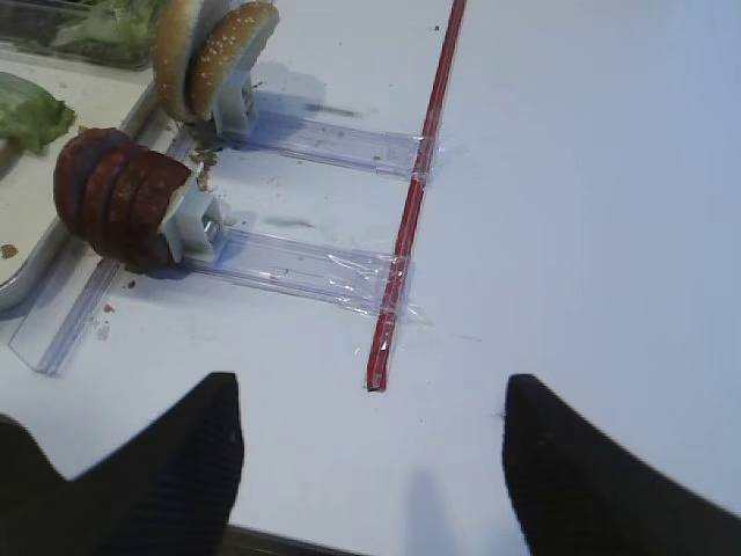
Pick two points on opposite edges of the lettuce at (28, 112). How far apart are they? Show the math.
Real span: about 4.1 cm
Endpoints: (15, 141), (41, 87)
Span in the image = sqrt((41 - 15)^2 + (141 - 87)^2) = 60 px
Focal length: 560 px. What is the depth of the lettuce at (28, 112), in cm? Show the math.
Distance from the camera = focal length * real span / span in the image = 560 * 4.1 / 60 = 38.3 cm
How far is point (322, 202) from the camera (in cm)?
37.1
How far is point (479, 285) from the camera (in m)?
0.339
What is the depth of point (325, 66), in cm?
45.1
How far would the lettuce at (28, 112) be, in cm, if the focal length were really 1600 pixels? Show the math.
Distance from the camera = focal length * real span / span in the image = 1600 * 4.1 / 60 = 109.3 cm
